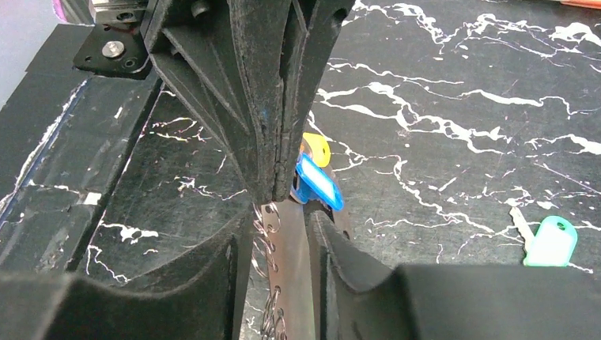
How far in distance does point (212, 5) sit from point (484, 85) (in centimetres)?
25.3

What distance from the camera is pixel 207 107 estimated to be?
146 mm

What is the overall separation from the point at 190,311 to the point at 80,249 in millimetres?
215

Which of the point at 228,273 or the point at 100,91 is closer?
the point at 228,273

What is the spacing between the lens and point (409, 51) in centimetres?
30.9

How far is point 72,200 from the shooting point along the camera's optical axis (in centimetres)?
24.8

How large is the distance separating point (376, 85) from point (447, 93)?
59 mm

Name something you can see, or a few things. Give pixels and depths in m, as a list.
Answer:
- strip [289, 252]: 0.152 m

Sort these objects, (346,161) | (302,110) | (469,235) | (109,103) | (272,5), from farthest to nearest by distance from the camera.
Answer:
(109,103) > (346,161) > (469,235) > (302,110) > (272,5)

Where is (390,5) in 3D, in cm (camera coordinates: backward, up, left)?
(-34.0, 16.2, -8.8)

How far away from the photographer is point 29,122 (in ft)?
0.919

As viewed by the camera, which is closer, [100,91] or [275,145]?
[275,145]

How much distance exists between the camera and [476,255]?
0.725ft

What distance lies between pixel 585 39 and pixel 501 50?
7.8 centimetres

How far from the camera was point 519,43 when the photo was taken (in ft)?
1.021

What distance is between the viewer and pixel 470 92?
0.285 meters

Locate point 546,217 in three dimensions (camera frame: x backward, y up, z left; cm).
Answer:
(-23.2, -3.2, -16.7)

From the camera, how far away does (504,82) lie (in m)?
0.290
